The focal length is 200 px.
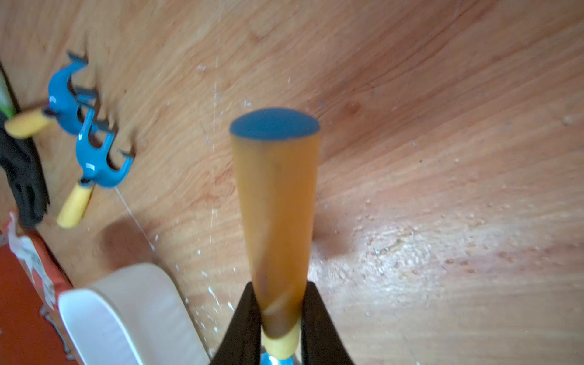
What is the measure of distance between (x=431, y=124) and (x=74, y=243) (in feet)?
1.745

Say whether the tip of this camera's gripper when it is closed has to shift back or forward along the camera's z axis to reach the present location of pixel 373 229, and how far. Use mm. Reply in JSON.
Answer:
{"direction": "forward", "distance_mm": 50}

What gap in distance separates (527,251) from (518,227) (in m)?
0.014

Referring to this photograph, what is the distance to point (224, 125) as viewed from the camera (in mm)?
174

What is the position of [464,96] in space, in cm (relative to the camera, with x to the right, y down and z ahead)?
(9.5, -4.1, 10.9)

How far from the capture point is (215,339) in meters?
0.259

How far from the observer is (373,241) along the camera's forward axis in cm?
14.7

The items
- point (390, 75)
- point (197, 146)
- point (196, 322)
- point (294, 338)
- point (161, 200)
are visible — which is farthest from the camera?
point (196, 322)

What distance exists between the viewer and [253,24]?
14.4cm

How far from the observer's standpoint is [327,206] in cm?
15.5

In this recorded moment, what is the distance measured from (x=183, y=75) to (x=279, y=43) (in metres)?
0.093

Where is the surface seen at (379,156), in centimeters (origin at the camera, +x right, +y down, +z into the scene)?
(6.0, -1.3, 13.3)

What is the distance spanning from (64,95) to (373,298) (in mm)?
389

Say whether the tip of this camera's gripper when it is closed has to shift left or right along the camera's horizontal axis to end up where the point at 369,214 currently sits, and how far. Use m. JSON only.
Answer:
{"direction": "right", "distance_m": 0.058}

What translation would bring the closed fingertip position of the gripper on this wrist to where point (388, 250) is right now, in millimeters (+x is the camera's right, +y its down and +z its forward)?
(71, -3, 50)

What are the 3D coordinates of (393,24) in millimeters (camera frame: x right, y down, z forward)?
(59, -80, 114)

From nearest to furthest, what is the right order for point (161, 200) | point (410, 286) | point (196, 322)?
point (410, 286), point (161, 200), point (196, 322)

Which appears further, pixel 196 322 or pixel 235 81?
pixel 196 322

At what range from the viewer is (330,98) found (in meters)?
0.136

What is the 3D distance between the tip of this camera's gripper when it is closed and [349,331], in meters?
0.119

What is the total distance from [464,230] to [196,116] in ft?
0.700

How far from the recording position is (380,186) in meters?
0.137

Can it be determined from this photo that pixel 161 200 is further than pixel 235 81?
Yes

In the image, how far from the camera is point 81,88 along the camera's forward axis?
0.771 feet

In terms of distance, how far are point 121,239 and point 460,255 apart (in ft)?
1.254

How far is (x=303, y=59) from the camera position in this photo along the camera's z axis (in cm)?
13.7

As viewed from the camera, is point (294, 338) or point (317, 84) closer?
point (294, 338)
